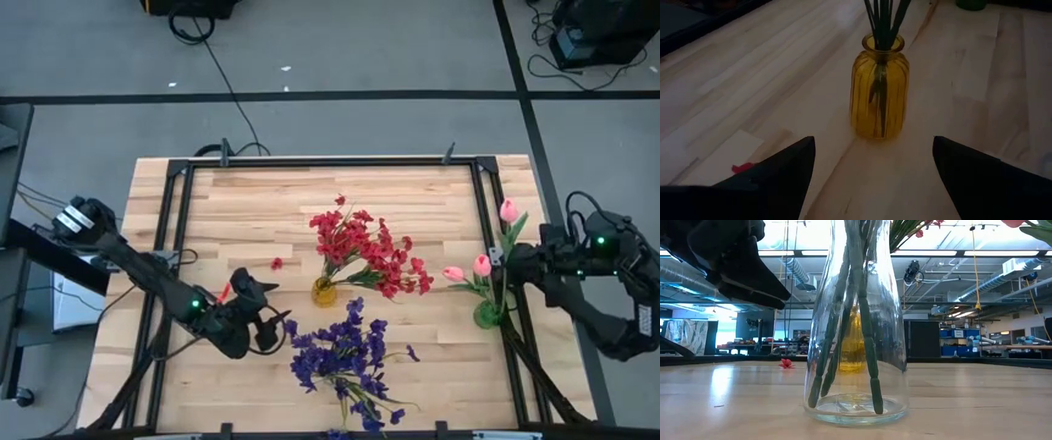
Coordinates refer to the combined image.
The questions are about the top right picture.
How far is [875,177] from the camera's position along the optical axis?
0.684 feet

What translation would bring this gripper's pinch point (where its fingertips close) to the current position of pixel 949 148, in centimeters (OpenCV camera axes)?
(3.2, -0.2, -2.0)

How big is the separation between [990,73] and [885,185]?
0.253 meters

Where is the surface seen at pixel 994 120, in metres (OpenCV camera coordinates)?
(0.177, 0.011, 0.253)

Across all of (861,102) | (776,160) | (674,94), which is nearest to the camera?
(776,160)

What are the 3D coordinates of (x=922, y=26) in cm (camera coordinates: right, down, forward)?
(13.7, -17.8, 41.2)

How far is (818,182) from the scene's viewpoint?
206mm

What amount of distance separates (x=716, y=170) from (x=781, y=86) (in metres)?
0.142

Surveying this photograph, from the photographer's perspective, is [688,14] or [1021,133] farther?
[688,14]

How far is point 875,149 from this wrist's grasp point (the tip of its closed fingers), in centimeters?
12.3

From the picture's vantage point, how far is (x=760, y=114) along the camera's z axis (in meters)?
0.267

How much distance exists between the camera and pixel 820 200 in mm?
194

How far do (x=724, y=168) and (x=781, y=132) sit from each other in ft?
0.232

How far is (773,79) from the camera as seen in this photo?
0.313m

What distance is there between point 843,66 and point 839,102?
8.2 centimetres

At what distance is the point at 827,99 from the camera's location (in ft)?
0.927

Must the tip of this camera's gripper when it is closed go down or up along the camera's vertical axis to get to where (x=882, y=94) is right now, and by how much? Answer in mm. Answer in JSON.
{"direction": "up", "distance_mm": 36}

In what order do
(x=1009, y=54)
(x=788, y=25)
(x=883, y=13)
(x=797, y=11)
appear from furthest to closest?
(x=797, y=11), (x=788, y=25), (x=1009, y=54), (x=883, y=13)

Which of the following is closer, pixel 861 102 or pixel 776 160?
pixel 776 160

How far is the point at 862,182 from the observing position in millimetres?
205

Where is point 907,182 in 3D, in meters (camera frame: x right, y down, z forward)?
(0.052, 0.073, 0.203)

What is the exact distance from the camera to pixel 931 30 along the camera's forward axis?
400mm

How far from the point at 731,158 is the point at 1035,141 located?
1.159 ft

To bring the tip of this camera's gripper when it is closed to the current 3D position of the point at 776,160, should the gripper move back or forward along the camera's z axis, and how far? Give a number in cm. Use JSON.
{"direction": "back", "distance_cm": 3.5}

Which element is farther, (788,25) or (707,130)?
(788,25)

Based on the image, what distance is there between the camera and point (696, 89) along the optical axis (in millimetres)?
303

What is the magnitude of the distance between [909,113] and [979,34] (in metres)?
0.261
